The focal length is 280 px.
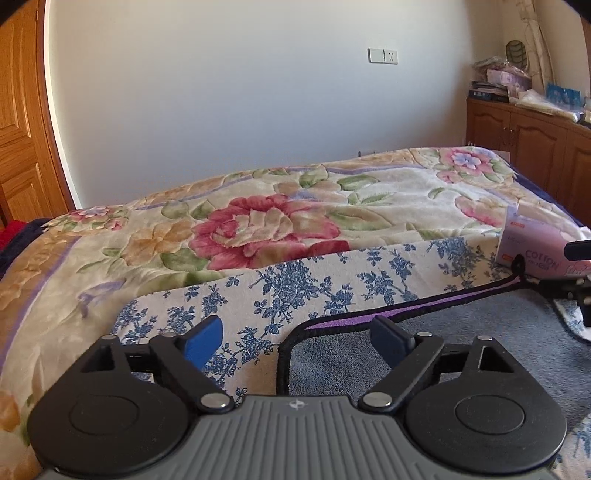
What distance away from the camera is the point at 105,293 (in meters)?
0.36

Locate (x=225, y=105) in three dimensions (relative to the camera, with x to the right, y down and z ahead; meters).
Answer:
(-0.381, -0.786, 1.247)

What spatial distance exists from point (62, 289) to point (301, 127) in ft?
4.38

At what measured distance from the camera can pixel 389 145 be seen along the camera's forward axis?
1466mm

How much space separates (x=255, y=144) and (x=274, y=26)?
682 millimetres

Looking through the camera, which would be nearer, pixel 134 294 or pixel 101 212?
pixel 134 294

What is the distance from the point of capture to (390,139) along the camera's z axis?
57.00 inches

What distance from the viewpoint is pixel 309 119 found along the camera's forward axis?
134.8 cm

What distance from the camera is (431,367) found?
7.7 centimetres

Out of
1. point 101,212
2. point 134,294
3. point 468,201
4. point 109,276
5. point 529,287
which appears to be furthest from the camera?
point 101,212

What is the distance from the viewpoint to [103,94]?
41.38 inches

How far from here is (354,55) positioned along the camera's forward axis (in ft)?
3.82

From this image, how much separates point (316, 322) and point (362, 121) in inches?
56.13

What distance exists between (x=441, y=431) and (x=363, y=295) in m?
0.25

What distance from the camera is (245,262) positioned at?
41.2 cm

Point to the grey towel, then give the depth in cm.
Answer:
[461,332], 21.7 cm

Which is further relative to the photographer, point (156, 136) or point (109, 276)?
point (156, 136)

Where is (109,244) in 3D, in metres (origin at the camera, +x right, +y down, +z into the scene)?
(-0.408, -0.024, 0.494)

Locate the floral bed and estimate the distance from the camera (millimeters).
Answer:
[332, 192], 598 millimeters
